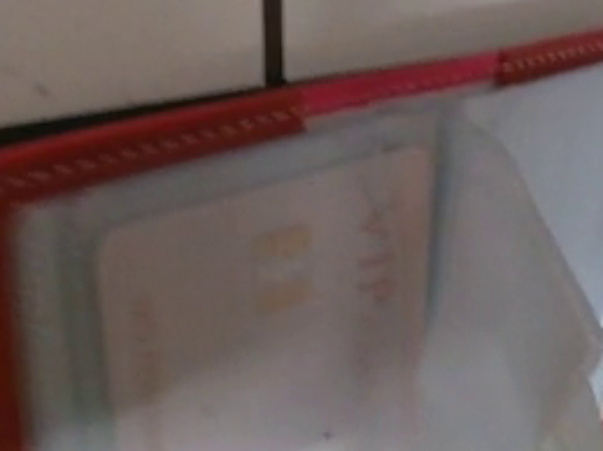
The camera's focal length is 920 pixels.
### Could you estimate how far point [224, 189] is from the camera? Answer in cm.
12.0

### Less than 20 cm between the lens and point [54, 363]?
yes

### In this picture, how far from the camera is point [389, 145]? Answer in cm.
14.0

### What's the as-the-crow-flies distance from point [224, 189] to point [201, 282]? Answer in cm.
1.2

### What's the camera's distance to point [257, 349]? Answer in cm.
12.8

### Check: point [201, 282] nearer than 20 cm to camera?
yes

### So how far is point [50, 242] from point [266, 149]? Answer in cm.
3.4

### Is point [50, 242] at less than 20 cm from the camera?
yes

